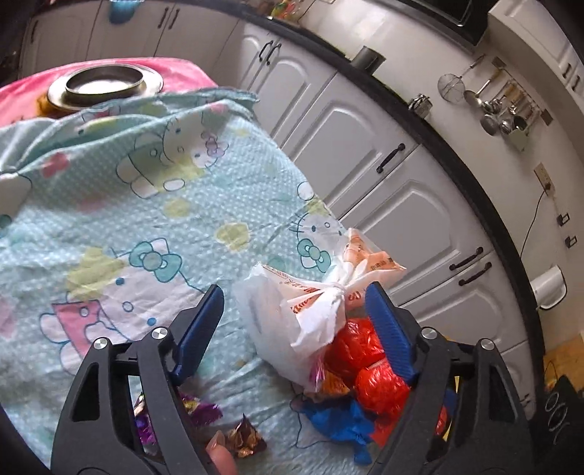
From the camera's viewpoint, the closer of the crumpled red bag at 369,369 and pixel 456,212 is the crumpled red bag at 369,369.
In the real scene, the blue bag at 339,420 and the crumpled red bag at 369,369 are separated by 4.7 cm, point to point.
Of pixel 304,174 and the blue bag at 339,420, nearest the camera position is the blue bag at 339,420.
The real-world distance between pixel 239,384 and pixel 414,329 is approximately 11.9 cm.
Pixel 414,329 appears at a camera distance of 7.5 cm.
In camera coordinates, pixel 106,228 has a depth of 12.8 cm.
The straight-line distance between pixel 106,228 and pixel 456,212 is 74.4 cm.
Seen from the camera, pixel 279,84 lies at a depth of 83.2 cm.
